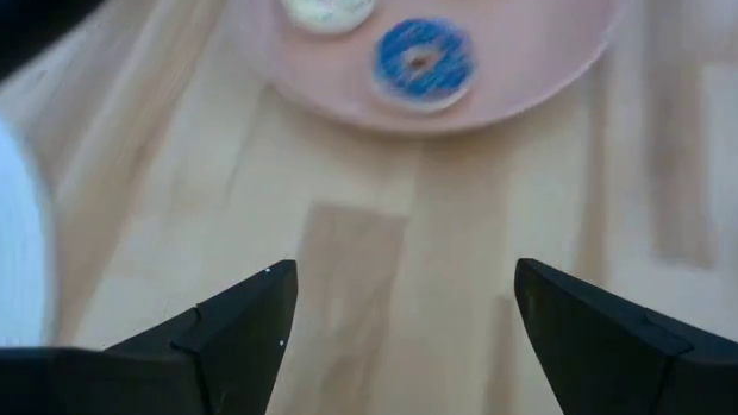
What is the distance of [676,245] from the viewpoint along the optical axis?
160mm

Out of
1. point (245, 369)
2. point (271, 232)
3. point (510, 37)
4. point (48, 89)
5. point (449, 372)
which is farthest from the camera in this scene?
point (48, 89)

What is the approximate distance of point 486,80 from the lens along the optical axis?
0.189 m

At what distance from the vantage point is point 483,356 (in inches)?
5.98

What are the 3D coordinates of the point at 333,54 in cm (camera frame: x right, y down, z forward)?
(-1.8, -8.0, 20.1)

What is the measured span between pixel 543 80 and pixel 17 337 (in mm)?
260

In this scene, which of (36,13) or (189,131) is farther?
(36,13)

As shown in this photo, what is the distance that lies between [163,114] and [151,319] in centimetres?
10.6

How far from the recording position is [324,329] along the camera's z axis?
160mm

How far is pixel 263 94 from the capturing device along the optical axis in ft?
0.672

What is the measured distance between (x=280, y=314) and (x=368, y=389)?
7.7 cm

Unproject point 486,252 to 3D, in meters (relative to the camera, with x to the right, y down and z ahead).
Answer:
(0.051, 0.020, 0.166)

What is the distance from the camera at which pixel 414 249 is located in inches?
6.66

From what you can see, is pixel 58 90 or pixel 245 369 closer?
pixel 245 369

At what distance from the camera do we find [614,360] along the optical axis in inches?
2.65

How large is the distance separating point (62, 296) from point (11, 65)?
0.150 meters

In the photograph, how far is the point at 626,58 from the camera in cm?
19.4

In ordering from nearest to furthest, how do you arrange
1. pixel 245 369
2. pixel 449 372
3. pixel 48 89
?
pixel 245 369 → pixel 449 372 → pixel 48 89

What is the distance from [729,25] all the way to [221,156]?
26.8cm

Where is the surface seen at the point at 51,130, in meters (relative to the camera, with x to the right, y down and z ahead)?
(-0.170, -0.042, 0.208)

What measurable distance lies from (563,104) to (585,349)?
148 mm

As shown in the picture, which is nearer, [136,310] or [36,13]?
[136,310]

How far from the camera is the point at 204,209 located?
7.25 inches
